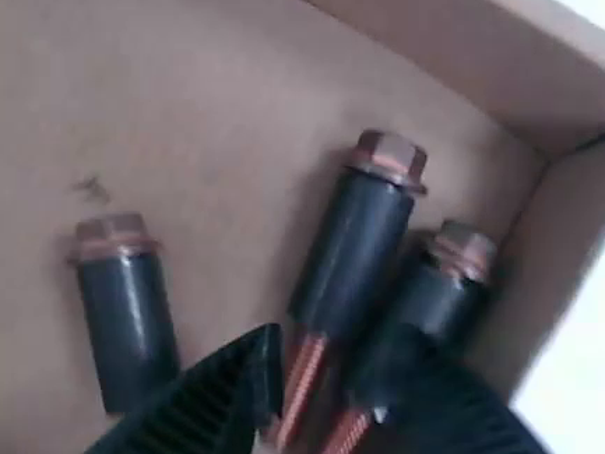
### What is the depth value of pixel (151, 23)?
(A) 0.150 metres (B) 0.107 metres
(A) 0.150 metres

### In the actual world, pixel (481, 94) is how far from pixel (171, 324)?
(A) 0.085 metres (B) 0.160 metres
(A) 0.085 metres

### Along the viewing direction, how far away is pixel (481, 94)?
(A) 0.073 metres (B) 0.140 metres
(B) 0.140 metres

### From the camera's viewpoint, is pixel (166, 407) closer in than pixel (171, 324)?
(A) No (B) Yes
(B) Yes

